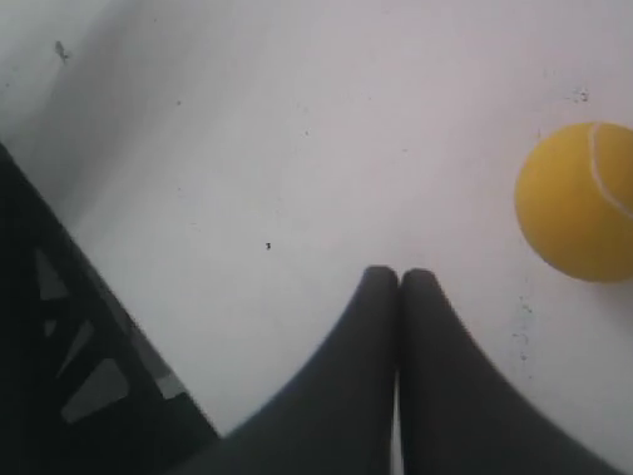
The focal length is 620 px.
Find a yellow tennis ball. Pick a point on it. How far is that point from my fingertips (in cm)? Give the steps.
Where the fingertips would meet: at (396, 316), depth ≈ 12.0 cm
Yellow tennis ball: at (599, 206), depth ≈ 20.4 cm
Forward = object depth − fingertip depth = 20.4 − 12.0 = 8.4 cm
Right of the fingertips ≈ 6.7 cm
Down from the fingertips ≈ -1.4 cm
Total distance = √(forward² + right² + down²) = √(8.4² + 6.7² + (-1.4)²) = 10.8 cm
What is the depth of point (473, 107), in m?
0.30
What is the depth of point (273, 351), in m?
0.29
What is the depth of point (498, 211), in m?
0.28
